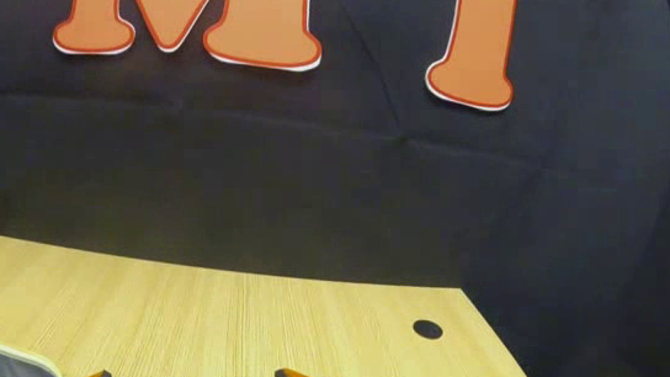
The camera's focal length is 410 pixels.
estimated depth of the point at (421, 245) = 0.658 m
the point at (458, 75) depth from viewpoint = 0.525 m
the point at (203, 317) depth estimate = 0.508 m
the point at (319, 219) distance from viewpoint = 0.600 m
camera range to the point at (393, 181) = 0.586 m
